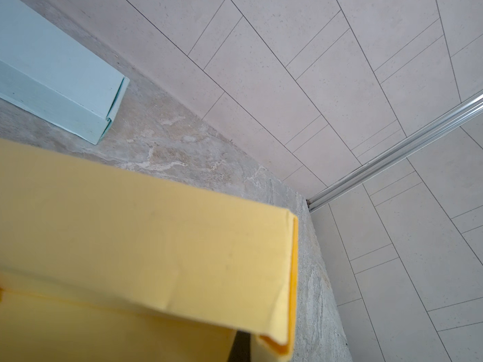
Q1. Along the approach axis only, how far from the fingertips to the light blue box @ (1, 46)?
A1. 20.7 cm

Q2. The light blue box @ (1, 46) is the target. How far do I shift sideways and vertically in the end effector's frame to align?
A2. left by 24.1 cm, up by 11.3 cm

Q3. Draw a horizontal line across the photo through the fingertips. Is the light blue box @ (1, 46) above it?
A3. yes

